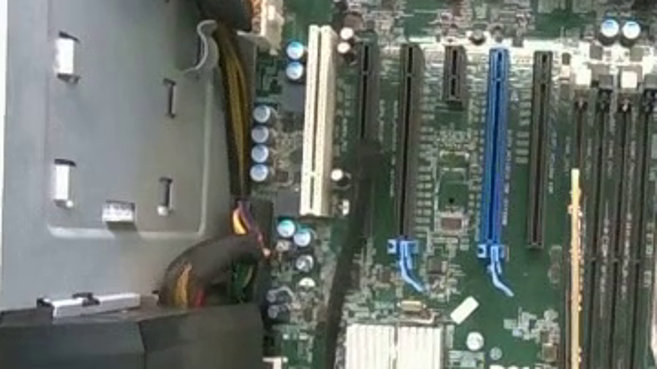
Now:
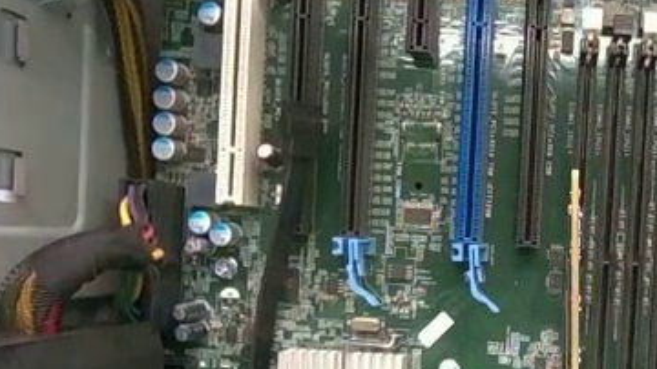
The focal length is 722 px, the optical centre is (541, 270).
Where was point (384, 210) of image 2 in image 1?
[425, 219]
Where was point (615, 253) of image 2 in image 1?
[601, 251]
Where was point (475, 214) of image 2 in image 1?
[495, 222]
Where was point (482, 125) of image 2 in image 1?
[500, 154]
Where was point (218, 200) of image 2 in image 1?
[302, 212]
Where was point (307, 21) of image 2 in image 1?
[369, 77]
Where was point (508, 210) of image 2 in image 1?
[520, 220]
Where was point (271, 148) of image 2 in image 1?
[341, 173]
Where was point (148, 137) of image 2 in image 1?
[247, 164]
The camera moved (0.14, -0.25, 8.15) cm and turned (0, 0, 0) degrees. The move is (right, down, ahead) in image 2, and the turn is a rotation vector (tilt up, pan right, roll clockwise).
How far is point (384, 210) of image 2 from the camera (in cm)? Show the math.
Match in image 1: (425, 219)
Lens distortion: small
Without the rotation = (425, 219) rotated by (0, 0, 0) degrees = (425, 219)
Parallax in x = 425 - 384 = 41 px
Pixels from centre = 425 - 541 = -116 px
Depth = (focal length * move right - pixels from centre * move ahead) / parallax = (722 * 0.14 - (-116) * 8.15) / 41 = (101.08 - (-945.4)) / 41 = 1046.48 / 41 = 25.5 cm
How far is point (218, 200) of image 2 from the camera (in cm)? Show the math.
Match in image 1: (302, 212)
Lens distortion: small
Without the rotation = (302, 212) rotated by (0, 0, 0) degrees = (302, 212)
Parallax in x = 302 - 218 = 84 px
Pixels from centre = 302 - 541 = -239 px
Depth = (focal length * move right - pixels from centre * move ahead) / parallax = (722 * 0.14 - (-239) * 8.15) / 84 = (101.08 - (-1947.85)) / 84 = 2048.93 / 84 = 24.4 cm
